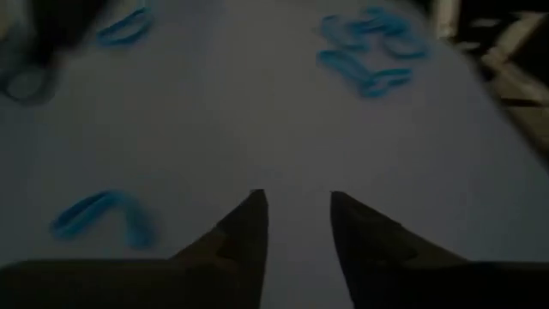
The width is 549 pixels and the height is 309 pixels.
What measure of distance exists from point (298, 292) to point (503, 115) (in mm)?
301

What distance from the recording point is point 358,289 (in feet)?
0.265

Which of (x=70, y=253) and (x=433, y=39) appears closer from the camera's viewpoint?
(x=70, y=253)

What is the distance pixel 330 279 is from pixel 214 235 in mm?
134

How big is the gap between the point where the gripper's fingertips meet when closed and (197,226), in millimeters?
103

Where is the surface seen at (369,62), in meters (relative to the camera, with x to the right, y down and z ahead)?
(0.109, -0.111, 0.325)

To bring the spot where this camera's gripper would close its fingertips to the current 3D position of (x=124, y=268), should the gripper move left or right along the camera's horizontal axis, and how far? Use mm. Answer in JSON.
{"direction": "left", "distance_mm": 29}

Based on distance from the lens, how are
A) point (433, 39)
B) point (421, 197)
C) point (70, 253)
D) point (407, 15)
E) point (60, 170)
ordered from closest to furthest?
point (70, 253), point (60, 170), point (421, 197), point (433, 39), point (407, 15)

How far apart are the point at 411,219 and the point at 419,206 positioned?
0.015 metres

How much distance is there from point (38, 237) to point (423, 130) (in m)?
0.317

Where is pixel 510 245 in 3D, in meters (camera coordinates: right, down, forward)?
(0.179, 0.067, 0.210)

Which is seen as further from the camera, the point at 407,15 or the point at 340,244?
the point at 407,15

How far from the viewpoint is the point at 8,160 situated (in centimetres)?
19.5

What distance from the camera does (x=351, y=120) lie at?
0.265 metres

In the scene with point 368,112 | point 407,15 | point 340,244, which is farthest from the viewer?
point 407,15

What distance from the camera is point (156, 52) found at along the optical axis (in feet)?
0.936

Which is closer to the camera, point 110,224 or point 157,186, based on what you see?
point 110,224

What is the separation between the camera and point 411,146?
256 millimetres

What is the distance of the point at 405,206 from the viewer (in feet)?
0.715

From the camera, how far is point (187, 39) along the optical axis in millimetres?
307

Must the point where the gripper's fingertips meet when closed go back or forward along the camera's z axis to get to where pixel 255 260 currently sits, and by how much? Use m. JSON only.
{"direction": "back", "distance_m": 0.033}

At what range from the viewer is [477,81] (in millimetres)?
334

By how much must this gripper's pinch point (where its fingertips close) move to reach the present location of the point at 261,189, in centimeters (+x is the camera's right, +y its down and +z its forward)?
(-2.2, 0.5, 9.9)

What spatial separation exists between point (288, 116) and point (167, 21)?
194 mm

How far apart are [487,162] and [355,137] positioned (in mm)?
129

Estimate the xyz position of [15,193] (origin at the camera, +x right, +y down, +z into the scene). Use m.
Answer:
(-0.173, 0.024, 0.182)

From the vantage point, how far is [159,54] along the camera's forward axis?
28.4 centimetres
